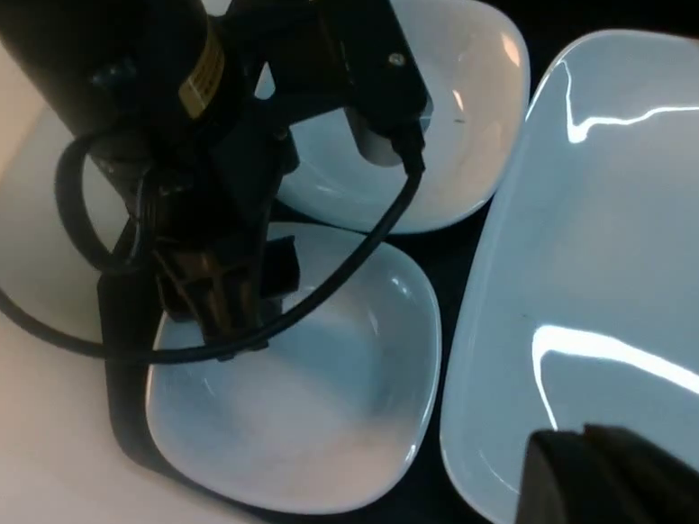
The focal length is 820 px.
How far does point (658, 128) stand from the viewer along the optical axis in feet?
1.29

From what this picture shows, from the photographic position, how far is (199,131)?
26.9 cm

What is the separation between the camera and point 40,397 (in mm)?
400

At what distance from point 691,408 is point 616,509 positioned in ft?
0.95

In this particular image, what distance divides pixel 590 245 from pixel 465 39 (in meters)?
0.12

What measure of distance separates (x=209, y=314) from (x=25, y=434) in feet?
0.51

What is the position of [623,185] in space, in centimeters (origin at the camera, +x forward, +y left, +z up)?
(38.9, -12.5, 3.5)

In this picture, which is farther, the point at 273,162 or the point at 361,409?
the point at 361,409

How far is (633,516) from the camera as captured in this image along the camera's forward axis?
0.301 feet

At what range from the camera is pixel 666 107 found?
395mm

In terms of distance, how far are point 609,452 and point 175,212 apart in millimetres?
213

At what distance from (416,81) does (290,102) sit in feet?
0.15

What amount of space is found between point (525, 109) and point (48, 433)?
0.913 feet

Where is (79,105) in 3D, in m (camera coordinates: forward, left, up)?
(0.250, 0.084, 0.049)

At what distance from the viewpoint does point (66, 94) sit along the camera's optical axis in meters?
0.25

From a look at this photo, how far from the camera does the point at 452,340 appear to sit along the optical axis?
0.38 m

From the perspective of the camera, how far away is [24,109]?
448mm

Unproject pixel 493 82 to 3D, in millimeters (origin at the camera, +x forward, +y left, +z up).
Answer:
(396, -67, 85)

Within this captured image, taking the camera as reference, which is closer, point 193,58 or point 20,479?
point 193,58

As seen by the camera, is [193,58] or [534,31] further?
[534,31]

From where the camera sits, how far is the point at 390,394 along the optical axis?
1.219 feet
